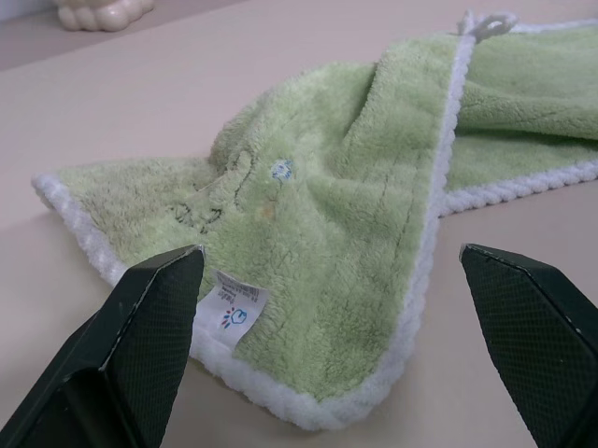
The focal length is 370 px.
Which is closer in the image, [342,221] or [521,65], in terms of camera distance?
[342,221]

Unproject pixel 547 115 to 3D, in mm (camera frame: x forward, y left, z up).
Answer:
(196, -134, 60)

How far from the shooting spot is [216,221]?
151 millimetres

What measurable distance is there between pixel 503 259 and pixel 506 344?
0.061 feet

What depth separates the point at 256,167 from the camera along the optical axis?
6.23 inches

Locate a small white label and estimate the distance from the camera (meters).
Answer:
[234,313], 0.132 meters

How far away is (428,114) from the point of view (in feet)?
0.588

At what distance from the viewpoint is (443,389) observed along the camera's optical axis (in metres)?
0.113

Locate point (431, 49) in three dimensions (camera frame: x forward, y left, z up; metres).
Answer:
(0.201, -0.073, 0.098)

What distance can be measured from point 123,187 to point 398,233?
12.2 cm

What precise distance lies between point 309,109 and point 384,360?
119 mm

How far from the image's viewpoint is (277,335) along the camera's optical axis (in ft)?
0.422

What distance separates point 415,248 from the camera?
14.3cm

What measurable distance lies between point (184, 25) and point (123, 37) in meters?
0.066

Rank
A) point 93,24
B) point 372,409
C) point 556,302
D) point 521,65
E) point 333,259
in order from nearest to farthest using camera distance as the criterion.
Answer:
point 556,302 → point 372,409 → point 333,259 → point 521,65 → point 93,24

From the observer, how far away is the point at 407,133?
175mm

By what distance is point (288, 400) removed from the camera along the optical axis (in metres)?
0.115

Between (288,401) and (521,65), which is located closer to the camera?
(288,401)
